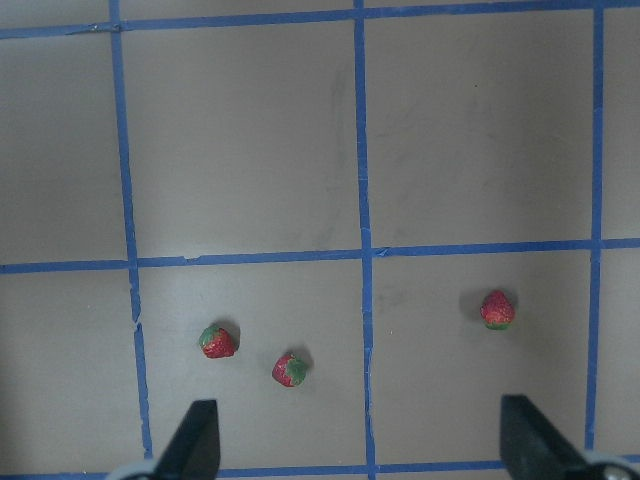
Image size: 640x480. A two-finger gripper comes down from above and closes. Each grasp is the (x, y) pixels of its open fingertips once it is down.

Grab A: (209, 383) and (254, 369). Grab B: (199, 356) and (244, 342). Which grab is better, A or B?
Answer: B

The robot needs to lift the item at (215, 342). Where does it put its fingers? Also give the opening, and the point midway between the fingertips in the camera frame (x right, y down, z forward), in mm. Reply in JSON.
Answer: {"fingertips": [[196, 324], [243, 356]], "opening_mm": 60, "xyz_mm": [-106, 104, 485]}

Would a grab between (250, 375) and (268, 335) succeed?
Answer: No

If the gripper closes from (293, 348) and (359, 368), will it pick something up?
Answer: No

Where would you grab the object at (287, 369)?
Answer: [[283, 388], [298, 346]]

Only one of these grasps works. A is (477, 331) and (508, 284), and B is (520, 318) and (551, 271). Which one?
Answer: A

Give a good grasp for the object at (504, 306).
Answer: [[476, 331], [511, 286]]

